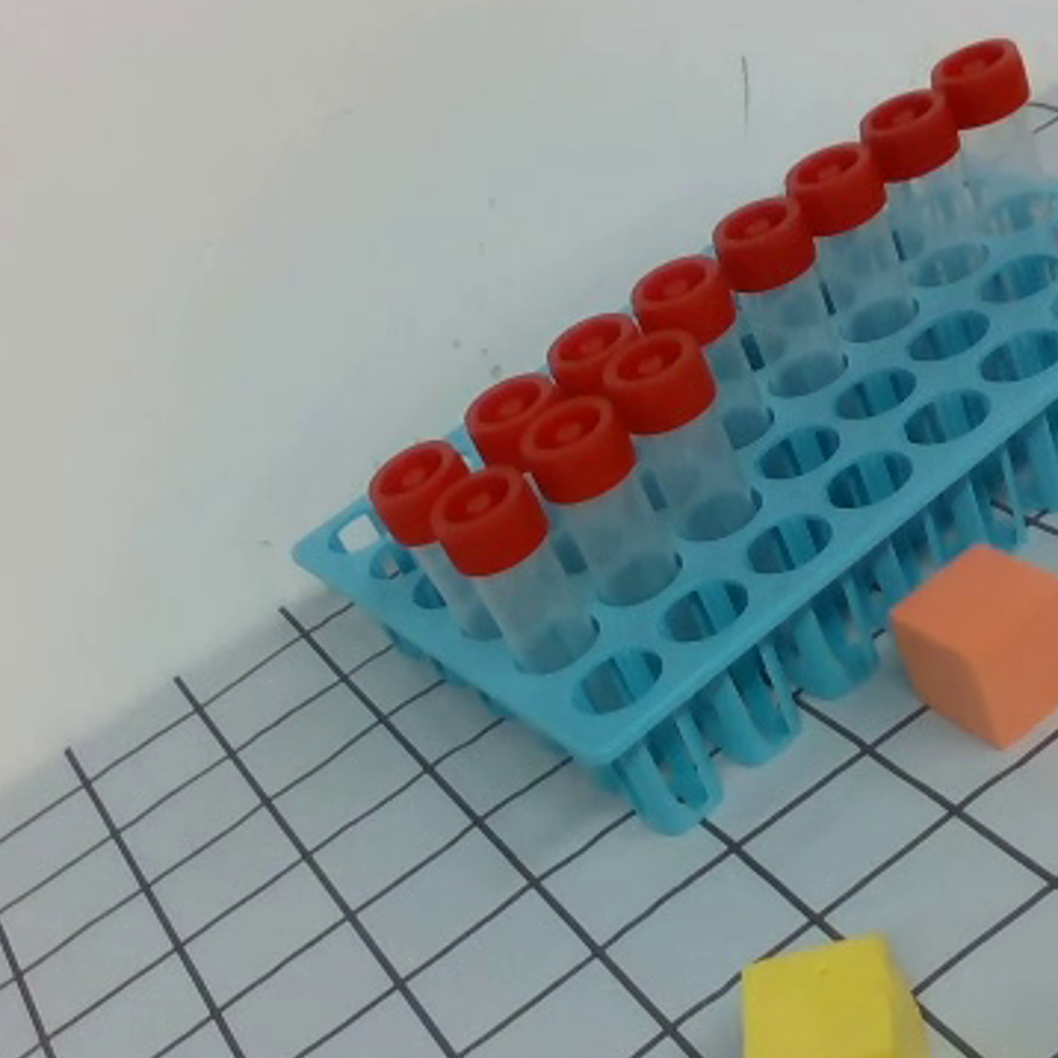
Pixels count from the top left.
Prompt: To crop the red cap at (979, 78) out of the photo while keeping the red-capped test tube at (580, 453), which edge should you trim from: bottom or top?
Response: top

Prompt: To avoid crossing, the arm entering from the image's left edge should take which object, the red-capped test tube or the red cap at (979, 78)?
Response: the red-capped test tube

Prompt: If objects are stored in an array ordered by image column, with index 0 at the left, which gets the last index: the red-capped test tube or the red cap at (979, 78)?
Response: the red cap

